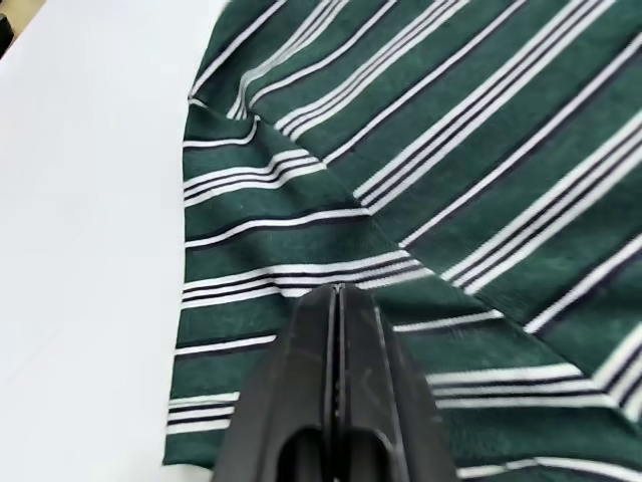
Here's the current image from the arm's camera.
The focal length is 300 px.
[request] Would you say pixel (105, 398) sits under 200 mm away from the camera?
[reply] yep
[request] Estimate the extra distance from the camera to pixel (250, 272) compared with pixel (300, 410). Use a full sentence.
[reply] Relative to the camera, pixel (250, 272) is deeper than pixel (300, 410) by 58 mm.
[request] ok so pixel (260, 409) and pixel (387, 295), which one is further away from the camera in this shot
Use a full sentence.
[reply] Of pixel (260, 409) and pixel (387, 295), the one sitting further away is pixel (387, 295).
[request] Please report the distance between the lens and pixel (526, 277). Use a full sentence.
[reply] Seen from the camera, pixel (526, 277) lies at a depth of 86 mm.
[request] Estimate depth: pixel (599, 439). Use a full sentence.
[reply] The distance from the camera to pixel (599, 439) comes out to 78 mm.
